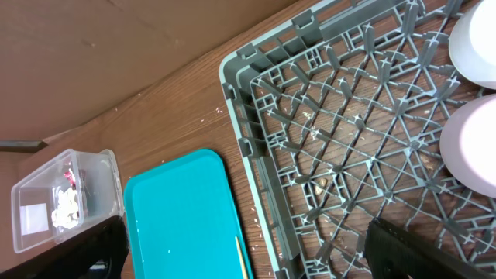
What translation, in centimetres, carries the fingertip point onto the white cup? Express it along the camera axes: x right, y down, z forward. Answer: (24.8, -14.1, 17.3)
